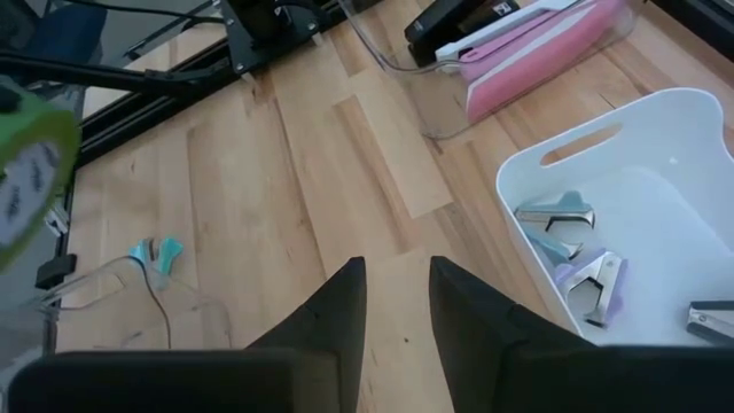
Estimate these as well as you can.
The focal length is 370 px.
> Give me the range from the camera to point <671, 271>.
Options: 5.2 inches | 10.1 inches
10.1 inches
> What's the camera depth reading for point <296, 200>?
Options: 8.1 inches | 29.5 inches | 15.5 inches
15.5 inches
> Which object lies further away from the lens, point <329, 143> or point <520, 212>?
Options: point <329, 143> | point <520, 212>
point <329, 143>
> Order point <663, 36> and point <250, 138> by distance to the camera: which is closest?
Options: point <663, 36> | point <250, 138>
point <663, 36>
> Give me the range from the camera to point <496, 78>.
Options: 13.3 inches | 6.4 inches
13.3 inches
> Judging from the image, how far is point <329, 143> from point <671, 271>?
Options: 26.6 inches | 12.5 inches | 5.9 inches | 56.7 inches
12.5 inches
